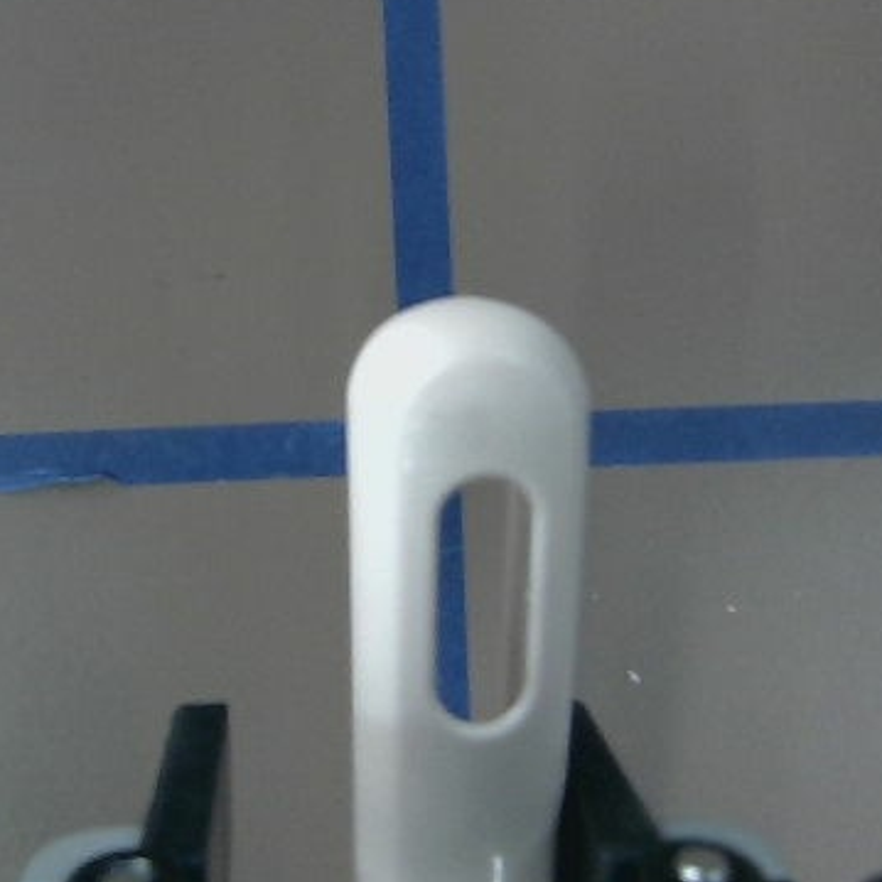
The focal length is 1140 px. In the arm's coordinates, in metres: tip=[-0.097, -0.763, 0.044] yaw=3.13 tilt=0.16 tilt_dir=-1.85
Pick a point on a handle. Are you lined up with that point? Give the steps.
Handle: at (468, 391)
Going straight down, the gripper lands at: (380, 770)
Offset right in the picture ≈ 0.014 m
Offset up in the picture ≈ 0.053 m
Picture right, in the arm's axes = (cos(yaw), sin(yaw)) = (cos(3.13), sin(3.13)) = (-1.000, 0.012)
Picture up, in the arm's axes = (-sin(yaw), cos(yaw)) = (-0.012, -1.000)
Move = offset right × picture right + offset up × picture up = 0.014 × (-1.000, 0.012) + 0.053 × (-0.012, -1.000) = (-0.015, -0.053) m
New position = tip + move = (-0.097, -0.763) + (-0.015, -0.053) = (-0.112, -0.816) m
Distance to move = √((-0.015)² + (-0.053)²) = 0.055 m
Lined up (within 0.02 m)? 0.055 ≥ 0.02, so no
